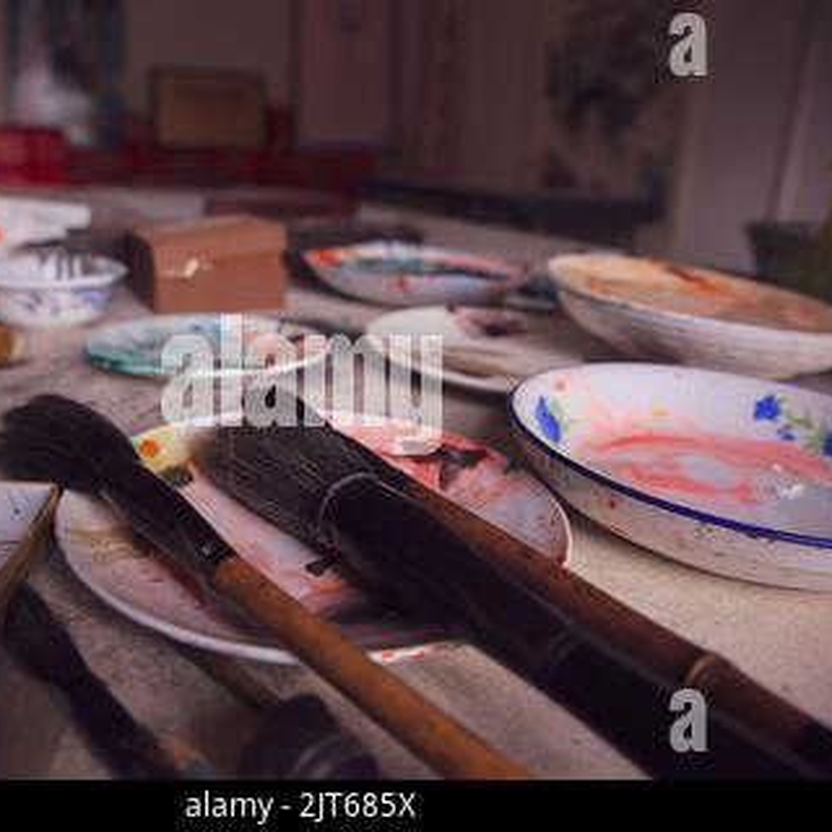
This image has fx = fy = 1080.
Give an estimate of the overall length of the blue rimmed enamel bowl at pixel column 417, row 274.
The longest visible dimension of the blue rimmed enamel bowl at pixel column 417, row 274 is 0.173 m.
Compute the real length of the bowl with paint smears at pixel column 289, row 555.
The longest side of the bowl with paint smears at pixel column 289, row 555 is approximately 0.204 m.
What's the straight distance from the blue rimmed enamel bowl at pixel column 417, row 274 over to the small ceramic bowl at pixel column 705, row 318?
Between the blue rimmed enamel bowl at pixel column 417, row 274 and the small ceramic bowl at pixel column 705, row 318, the distance is 0.260 m.
